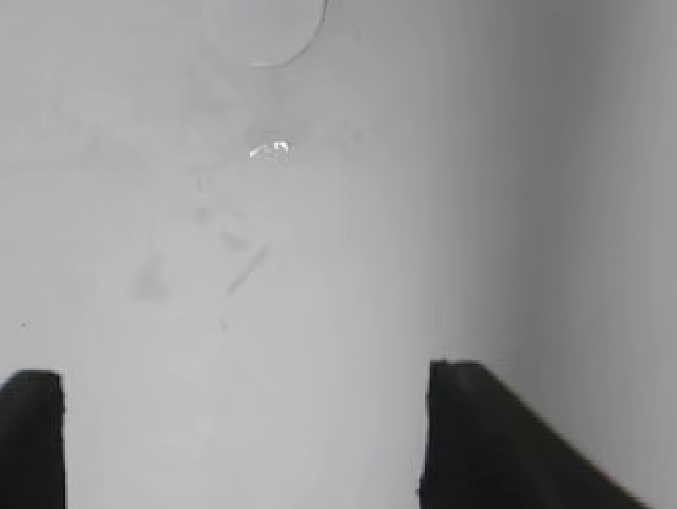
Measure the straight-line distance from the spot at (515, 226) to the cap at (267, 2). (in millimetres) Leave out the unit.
108
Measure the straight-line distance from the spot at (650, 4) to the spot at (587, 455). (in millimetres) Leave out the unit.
149
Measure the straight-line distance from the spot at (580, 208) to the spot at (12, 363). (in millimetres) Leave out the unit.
199
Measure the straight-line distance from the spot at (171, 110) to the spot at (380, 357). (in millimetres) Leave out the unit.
109
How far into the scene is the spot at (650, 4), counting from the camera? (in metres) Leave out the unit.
0.302
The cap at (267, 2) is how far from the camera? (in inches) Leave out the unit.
11.7
